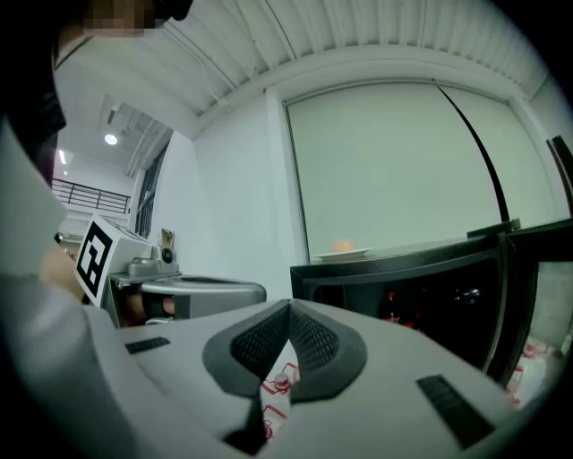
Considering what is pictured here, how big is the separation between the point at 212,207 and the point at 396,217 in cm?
138.3

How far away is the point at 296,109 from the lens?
1.08 metres

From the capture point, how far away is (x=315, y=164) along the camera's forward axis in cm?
95.9

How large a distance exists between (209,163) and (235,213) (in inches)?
25.57

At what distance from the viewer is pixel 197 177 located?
45.38 inches

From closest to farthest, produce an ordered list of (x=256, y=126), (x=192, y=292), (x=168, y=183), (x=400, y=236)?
(x=192, y=292) < (x=400, y=236) < (x=256, y=126) < (x=168, y=183)

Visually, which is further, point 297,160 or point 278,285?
point 297,160

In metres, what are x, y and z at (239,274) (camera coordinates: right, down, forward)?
(-0.338, 0.321, 0.884)

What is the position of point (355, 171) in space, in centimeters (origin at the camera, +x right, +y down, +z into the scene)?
(48.8, -41.0, 86.8)

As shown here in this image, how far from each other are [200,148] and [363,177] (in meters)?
1.63

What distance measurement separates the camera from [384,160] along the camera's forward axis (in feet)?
2.66

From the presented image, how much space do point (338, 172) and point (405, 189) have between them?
1.626 ft

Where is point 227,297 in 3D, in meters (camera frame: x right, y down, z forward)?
(-0.049, 0.056, 0.098)

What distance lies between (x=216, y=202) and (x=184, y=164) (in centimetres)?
87.0

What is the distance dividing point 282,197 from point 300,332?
2.576 ft

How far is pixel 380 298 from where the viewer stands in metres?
0.40

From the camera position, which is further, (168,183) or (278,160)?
(168,183)

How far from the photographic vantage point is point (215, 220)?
1.01m

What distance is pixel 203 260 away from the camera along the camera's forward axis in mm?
1027

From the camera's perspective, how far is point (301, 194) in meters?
0.97

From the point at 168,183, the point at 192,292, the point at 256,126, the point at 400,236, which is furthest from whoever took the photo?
the point at 168,183

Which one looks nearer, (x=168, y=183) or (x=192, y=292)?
(x=192, y=292)

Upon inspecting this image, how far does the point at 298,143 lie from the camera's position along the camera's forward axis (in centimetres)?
102.2
